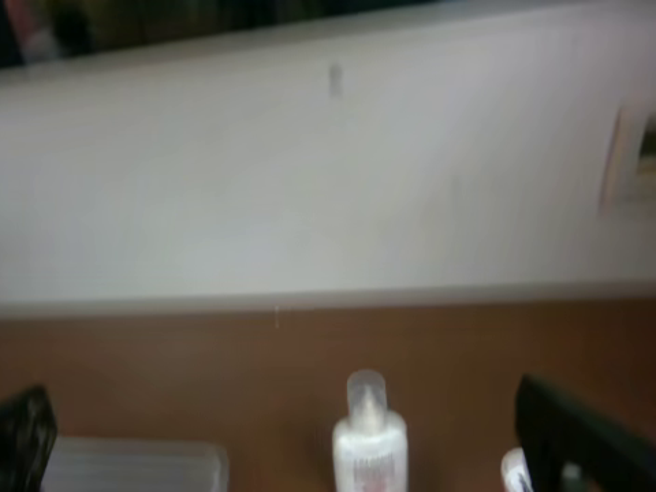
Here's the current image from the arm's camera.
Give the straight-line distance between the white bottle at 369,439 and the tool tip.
30.1 centimeters

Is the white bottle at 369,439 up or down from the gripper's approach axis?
down

